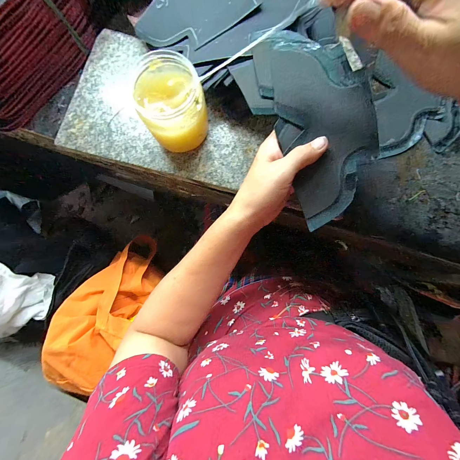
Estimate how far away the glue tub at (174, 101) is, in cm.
25.7
